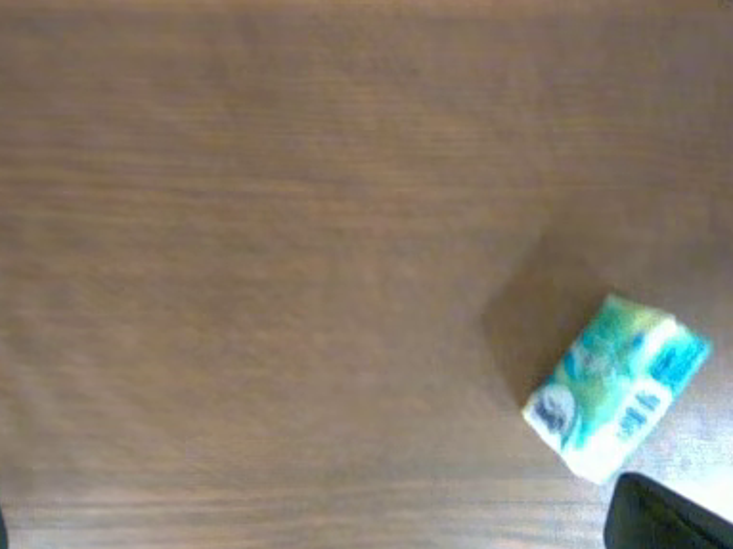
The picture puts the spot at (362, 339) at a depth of twelve inches.
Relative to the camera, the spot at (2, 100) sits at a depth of eleven inches.
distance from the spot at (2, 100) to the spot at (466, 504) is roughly twelve inches
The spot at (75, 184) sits twelve inches from the camera.
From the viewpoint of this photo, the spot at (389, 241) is twelve inches away.
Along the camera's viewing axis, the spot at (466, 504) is thirteen inches out.
